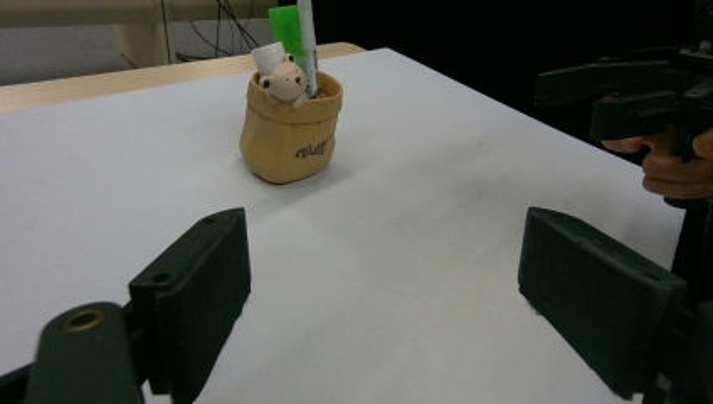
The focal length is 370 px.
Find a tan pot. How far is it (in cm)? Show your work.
Position in the image: (288, 135)
Endpoints: (244, 119), (334, 133)
Apparent span = √((334 - 244)² + (133 - 119)²) = 91 px
Real span ≈ 7.5 cm
Distance from the camera = focal length × real span / apparent span = 370 × 7.5 / 91 = 30.5 cm
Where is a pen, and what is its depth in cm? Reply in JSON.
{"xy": [308, 36], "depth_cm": 30.0}
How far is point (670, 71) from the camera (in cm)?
24.6
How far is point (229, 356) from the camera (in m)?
0.199
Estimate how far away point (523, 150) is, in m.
0.464
